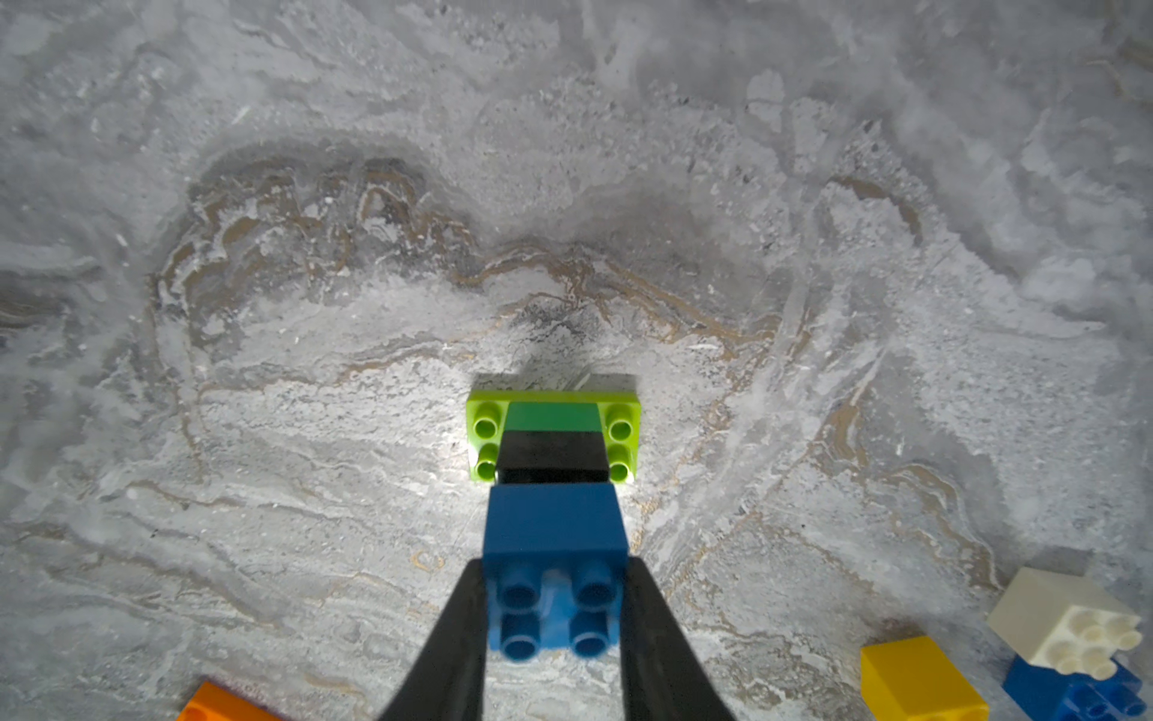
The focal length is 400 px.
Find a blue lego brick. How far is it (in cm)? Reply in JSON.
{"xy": [554, 559], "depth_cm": 8.6}
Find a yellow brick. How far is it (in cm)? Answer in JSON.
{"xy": [914, 687], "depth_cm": 17.6}
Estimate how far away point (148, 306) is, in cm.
14.4
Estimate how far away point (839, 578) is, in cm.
18.1
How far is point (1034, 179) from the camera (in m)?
0.133
